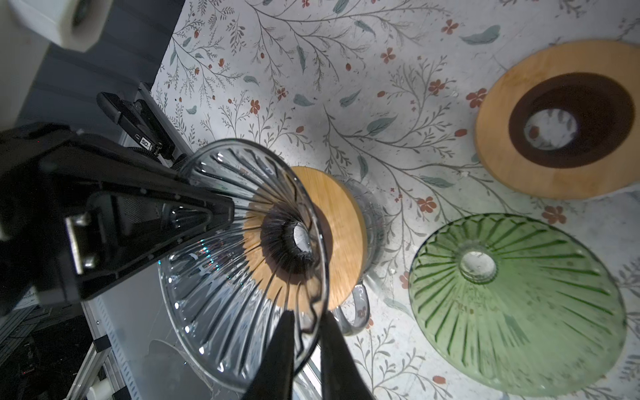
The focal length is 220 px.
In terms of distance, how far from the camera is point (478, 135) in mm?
175

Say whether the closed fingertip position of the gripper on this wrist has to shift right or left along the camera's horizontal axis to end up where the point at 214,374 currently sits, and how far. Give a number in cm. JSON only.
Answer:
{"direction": "left", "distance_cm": 4.6}

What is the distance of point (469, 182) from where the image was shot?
0.656 ft

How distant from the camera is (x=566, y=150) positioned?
6.34 inches

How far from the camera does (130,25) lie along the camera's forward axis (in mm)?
393

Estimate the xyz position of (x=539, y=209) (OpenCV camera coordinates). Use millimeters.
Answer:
(184, 11, 179)

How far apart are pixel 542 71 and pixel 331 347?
0.219 meters

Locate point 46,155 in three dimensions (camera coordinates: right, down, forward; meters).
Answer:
(-0.102, -0.014, 0.087)

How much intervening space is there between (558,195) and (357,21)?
0.764 feet

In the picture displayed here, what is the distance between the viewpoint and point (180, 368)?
0.399 m

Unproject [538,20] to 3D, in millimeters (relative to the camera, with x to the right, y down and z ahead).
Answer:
(182, -129, 177)

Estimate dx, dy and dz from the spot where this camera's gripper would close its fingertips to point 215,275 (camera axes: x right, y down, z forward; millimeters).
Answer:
(-58, -3, 48)

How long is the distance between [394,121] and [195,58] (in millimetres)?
342

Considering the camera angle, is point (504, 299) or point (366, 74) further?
point (366, 74)

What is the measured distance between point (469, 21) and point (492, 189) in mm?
140

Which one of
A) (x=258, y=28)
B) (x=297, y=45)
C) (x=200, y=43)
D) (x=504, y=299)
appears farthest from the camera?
(x=200, y=43)

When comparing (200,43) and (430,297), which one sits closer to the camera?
(430,297)

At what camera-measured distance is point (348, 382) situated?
2.32 inches

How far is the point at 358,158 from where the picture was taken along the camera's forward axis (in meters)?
0.247

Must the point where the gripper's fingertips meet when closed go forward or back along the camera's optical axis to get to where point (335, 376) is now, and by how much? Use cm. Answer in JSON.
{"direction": "back", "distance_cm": 3.3}

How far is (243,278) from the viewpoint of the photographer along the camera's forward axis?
14.6 centimetres

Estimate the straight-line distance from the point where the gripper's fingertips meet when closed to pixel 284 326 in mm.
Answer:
16

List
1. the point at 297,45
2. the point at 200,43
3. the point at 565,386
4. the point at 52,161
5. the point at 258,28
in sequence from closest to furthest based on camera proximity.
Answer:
1. the point at 52,161
2. the point at 565,386
3. the point at 297,45
4. the point at 258,28
5. the point at 200,43

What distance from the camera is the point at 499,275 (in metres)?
0.184

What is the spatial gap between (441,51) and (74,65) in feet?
1.823

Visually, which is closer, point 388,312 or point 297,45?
point 388,312

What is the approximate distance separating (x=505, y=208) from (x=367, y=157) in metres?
0.126
